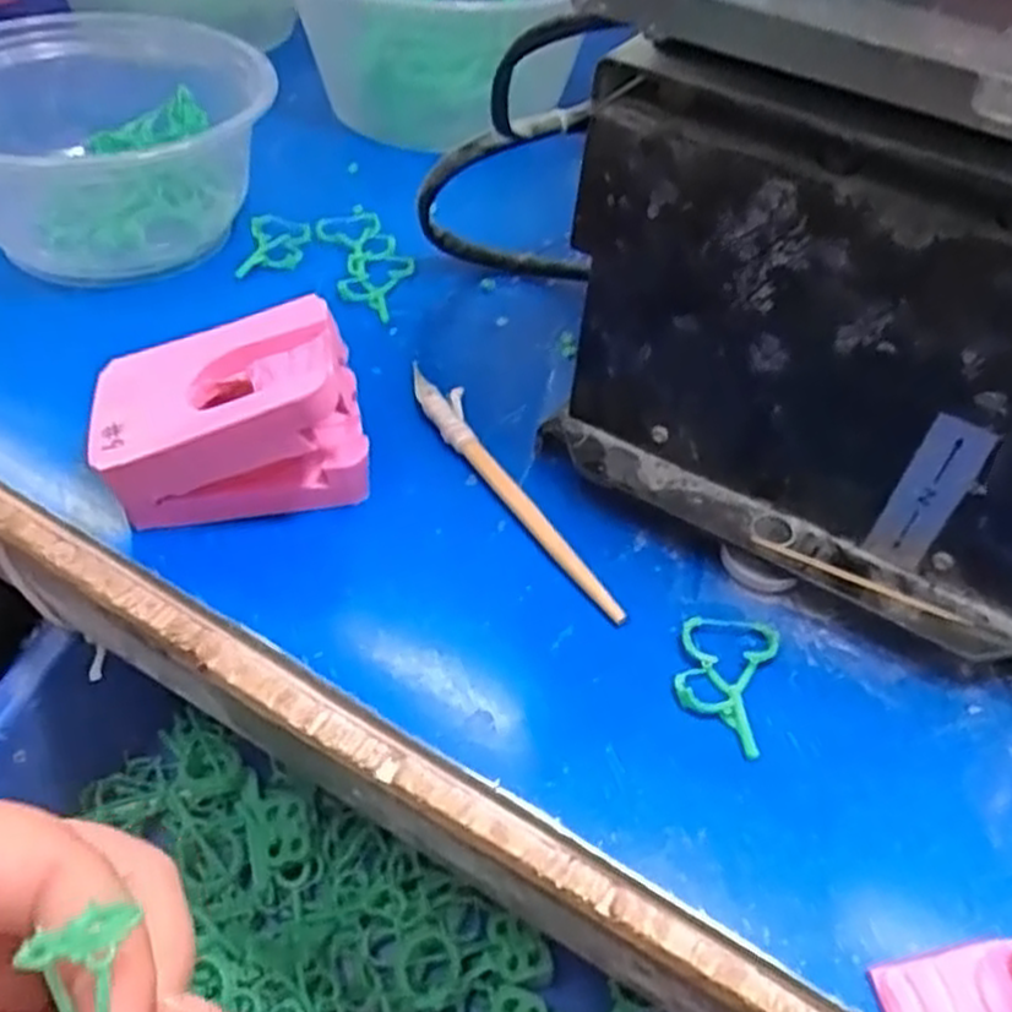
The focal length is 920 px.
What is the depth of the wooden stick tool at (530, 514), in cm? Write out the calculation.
Edges: (416, 365), (584, 594)
Actual size across the line of sight ~ 8.9 cm
Apparent size = sqrt((584 - 416)**2 + (594 - 365)**2) = 284 px
Depth = focal length * actual size / apparent size = 920 * 8.9 / 284 = 28.8 cm
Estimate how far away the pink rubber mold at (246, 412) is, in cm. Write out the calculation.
Edges: (87, 451), (357, 394)
Actual size across the line of sight ~ 8.1 cm
Apparent size = sqrt((357 - 87)**2 + (451 - 394)**2) = 276 px
Depth = focal length * actual size / apparent size = 920 * 8.1 / 276 = 27.0 cm
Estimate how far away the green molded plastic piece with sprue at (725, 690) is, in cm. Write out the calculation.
Edges: (768, 626), (744, 758)
Actual size across the line of sight ~ 3.6 cm
Apparent size = sqrt((768 - 744)**2 + (758 - 626)**2) = 134 px
Depth = focal length * actual size / apparent size = 920 * 3.6 / 134 = 24.7 cm
